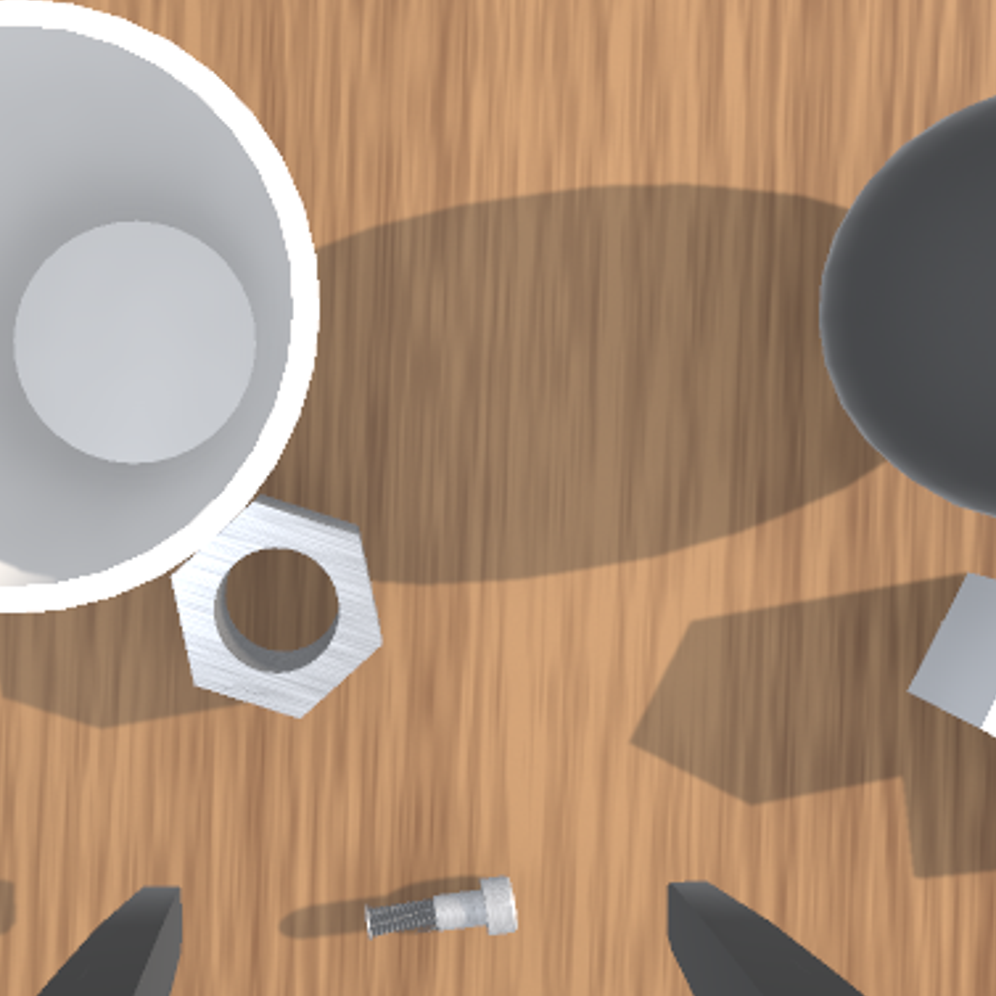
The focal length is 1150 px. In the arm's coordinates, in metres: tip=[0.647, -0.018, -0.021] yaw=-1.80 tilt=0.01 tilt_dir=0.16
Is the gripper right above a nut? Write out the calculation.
Nut: pixel (257, 664)
Spot straight below the gripper: (407, 791)
Offset right in the image ≈ -0.026 m
Offset up in the image ≈ 0.027 m
Image right, in the arm's axes = (cos(yaw), sin(yaw)) = (cos(-1.80), sin(-1.80)) = (-0.227, -0.974)
Image up, in the arm's axes = (-sin(yaw), cos(yaw)) = (0.974, -0.227)
Move = offset right × image right + offset up × image up = -0.026 × (-0.227, -0.974) + 0.027 × (0.974, -0.227) = (0.032, 0.019) m
Goal = tip + move = (0.647, -0.018) + (0.032, 0.019) = (0.679, 0.001) m
Distance to move = √(0.032² + 0.019²) = 0.037 m
Lined up (within 0.02 m)? 0.037 ≥ 0.02, so no
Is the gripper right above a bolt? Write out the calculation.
Bolt: pixel (450, 912)
Spot straight below the gripper: (407, 791)
Offset right in the image ≈ 0.006 m
Offset up in the image ≈ -0.018 m
Image right, in the arm's axes = (cos(yaw), sin(yaw)) = (cos(-1.80), sin(-1.80)) = (-0.227, -0.974)
Image up, in the arm's axes = (-sin(yaw), cos(yaw)) = (0.974, -0.227)
Move = offset right × image right + offset up × image up = 0.006 × (-0.227, -0.974) + (-0.018) × (0.974, -0.227) = (-0.019, -0.002) m
Goal = tip + move = (0.647, -0.018) + (-0.019, -0.002) = (0.628, -0.020) m
Distance to move = √((-0.019)² + (-0.002)²) = 0.019 m
Lined up (within 0.02 m)? 0.019 < 0.02, so yes
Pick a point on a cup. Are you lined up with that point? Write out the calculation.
Cup: pixel (11, 305)
Spot straight below the gripper: (407, 791)
Offset right in the image ≈ -0.069 m
Offset up in the image ≈ 0.089 m
Image right, in the arm's axes = (cos(yaw), sin(yaw)) = (cos(-1.80), sin(-1.80)) = (-0.227, -0.974)
Image up, in the arm's axes = (-sin(yaw), cos(yaw)) = (0.974, -0.227)
Move = offset right × image right + offset up × image up = -0.069 × (-0.227, -0.974) + 0.089 × (0.974, -0.227) = (0.102, 0.047) m
Goal = tip + move = (0.647, -0.018) + (0.102, 0.047) = (0.749, 0.029) m
Distance to move = √(0.102² + 0.047²) = 0.112 m
Lined up (within 0.02 m)? 0.112 ≥ 0.02, so no
